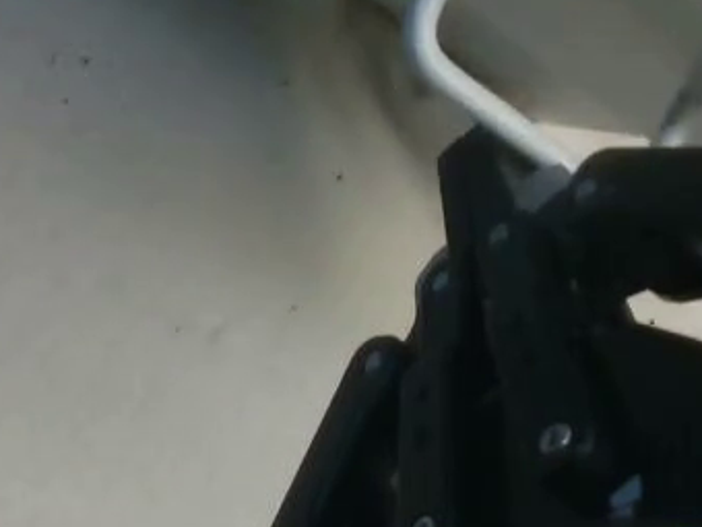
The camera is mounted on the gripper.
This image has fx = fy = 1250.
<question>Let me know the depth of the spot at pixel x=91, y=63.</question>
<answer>0.504 m</answer>
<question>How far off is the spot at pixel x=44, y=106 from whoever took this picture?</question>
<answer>0.500 m</answer>
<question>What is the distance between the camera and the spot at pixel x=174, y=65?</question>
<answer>0.517 m</answer>
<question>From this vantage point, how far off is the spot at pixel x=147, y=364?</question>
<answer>0.531 m</answer>
